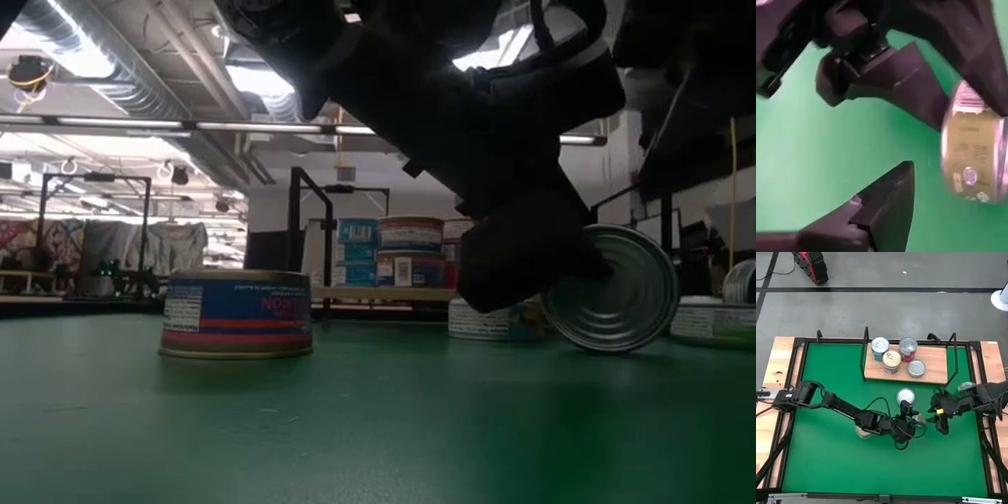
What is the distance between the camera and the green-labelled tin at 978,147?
141 mm
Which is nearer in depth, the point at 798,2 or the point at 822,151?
The point at 798,2
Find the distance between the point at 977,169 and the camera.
143 mm
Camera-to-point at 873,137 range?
270 mm
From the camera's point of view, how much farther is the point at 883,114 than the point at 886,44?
87 mm
